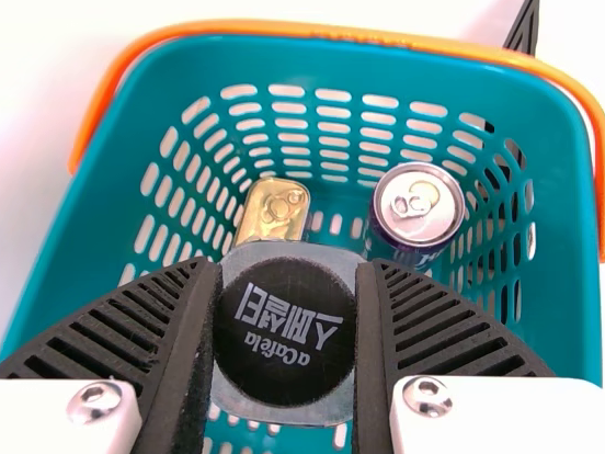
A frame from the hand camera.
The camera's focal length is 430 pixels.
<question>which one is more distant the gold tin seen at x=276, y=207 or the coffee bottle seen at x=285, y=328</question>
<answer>gold tin</answer>
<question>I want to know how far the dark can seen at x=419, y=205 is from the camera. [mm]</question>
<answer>255</answer>
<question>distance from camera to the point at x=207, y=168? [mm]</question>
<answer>344</answer>
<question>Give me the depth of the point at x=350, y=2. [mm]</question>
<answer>386</answer>
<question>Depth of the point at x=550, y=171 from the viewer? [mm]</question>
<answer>228</answer>
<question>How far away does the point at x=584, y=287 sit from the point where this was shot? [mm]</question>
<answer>180</answer>
